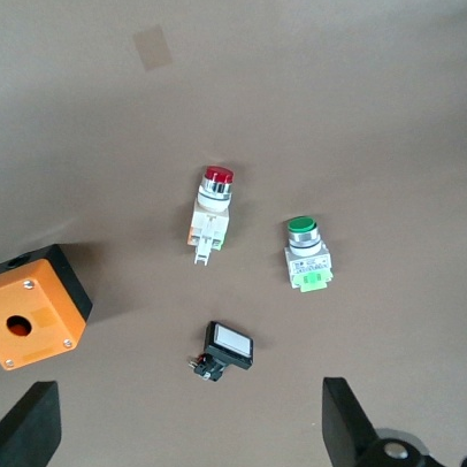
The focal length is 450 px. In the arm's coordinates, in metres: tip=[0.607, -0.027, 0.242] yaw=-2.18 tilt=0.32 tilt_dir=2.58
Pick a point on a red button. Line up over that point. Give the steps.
Red button: at (220, 175)
Going straight down, the gripper lands at: (204, 189)
Offset right in the picture ≈ 0.013 m
Offset up in the picture ≈ 0.011 m
Picture right, in the arm's axes = (cos(yaw), sin(yaw)) = (cos(-2.18), sin(-2.18)) = (-0.572, -0.820)
Picture up, in the arm's axes = (-sin(yaw), cos(yaw)) = (0.820, -0.572)
Move = offset right × picture right + offset up × picture up = 0.013 × (-0.572, -0.820) + 0.011 × (0.820, -0.572) = (0.002, -0.017) m
New position = tip + move = (0.607, -0.027) + (0.002, -0.017) = (0.609, -0.044) m
Distance to move = √(0.002² + (-0.017)²) = 0.017 m
Lined up before the move (within 0.02 m)? 0.017 < 0.02, so yes
